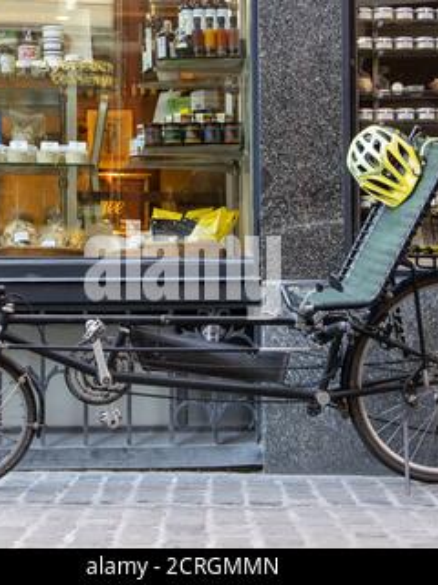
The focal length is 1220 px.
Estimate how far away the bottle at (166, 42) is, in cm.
730.5
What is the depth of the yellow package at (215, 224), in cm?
701.6
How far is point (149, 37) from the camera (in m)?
7.355
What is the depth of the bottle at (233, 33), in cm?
707.8
